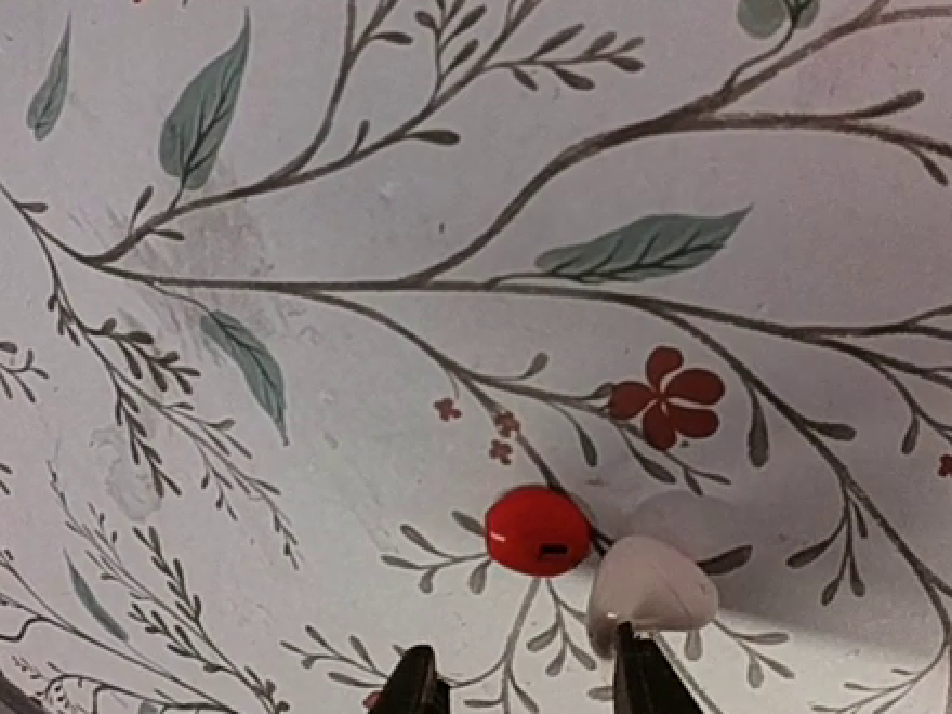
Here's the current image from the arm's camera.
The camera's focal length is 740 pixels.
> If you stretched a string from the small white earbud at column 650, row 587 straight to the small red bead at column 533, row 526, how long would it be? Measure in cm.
Approx. 2.0 cm
